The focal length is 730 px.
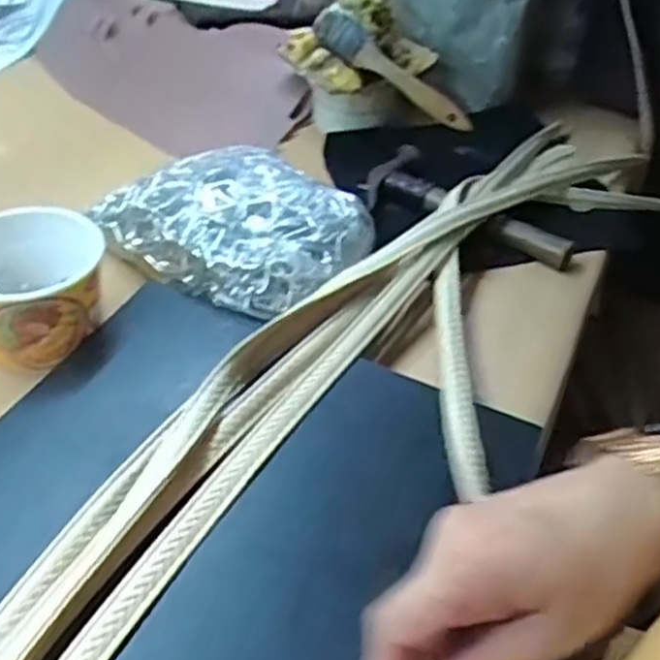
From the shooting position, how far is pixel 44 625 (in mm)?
343

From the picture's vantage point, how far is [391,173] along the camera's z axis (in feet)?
2.208

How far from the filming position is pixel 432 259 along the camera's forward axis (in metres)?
0.543

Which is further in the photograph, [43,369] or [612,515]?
[43,369]

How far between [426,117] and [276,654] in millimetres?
512

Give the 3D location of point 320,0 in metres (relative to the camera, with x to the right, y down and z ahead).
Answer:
(-0.012, -0.400, 0.876)

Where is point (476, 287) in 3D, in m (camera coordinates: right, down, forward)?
(0.126, -0.037, 0.624)

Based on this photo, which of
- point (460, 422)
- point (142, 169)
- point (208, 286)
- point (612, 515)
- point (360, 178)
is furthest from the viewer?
point (142, 169)

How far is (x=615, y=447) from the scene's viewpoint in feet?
1.054

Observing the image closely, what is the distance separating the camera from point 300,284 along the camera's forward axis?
1.699 ft

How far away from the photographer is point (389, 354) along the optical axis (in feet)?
1.916

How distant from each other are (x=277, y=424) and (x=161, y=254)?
173 millimetres

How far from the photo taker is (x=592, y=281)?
0.625m

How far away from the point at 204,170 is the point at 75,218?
0.385ft

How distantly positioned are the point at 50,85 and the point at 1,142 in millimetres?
79

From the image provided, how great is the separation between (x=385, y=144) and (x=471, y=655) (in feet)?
1.759

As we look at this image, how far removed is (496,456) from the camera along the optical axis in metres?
0.458

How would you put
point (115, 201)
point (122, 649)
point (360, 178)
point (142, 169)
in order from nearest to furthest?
point (122, 649) < point (115, 201) < point (360, 178) < point (142, 169)

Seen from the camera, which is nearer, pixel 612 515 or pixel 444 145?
pixel 612 515

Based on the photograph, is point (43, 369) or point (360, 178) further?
point (360, 178)

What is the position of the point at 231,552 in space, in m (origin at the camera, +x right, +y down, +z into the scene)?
(-0.052, 0.117, 0.385)

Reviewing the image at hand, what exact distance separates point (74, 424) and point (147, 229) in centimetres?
16.0

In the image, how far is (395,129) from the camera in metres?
0.734
